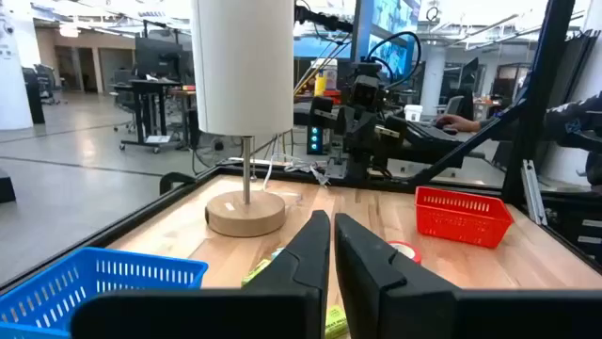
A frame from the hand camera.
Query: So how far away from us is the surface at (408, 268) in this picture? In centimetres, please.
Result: Depth: 6.6 cm.
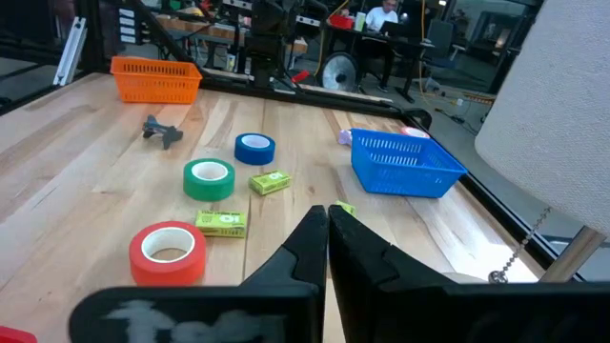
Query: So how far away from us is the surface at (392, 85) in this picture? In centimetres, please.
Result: Depth: 406.3 cm.
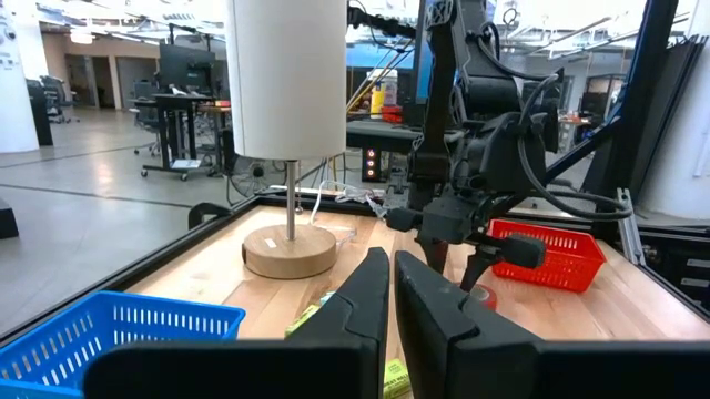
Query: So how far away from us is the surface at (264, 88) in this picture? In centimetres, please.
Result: Depth: 44.5 cm.
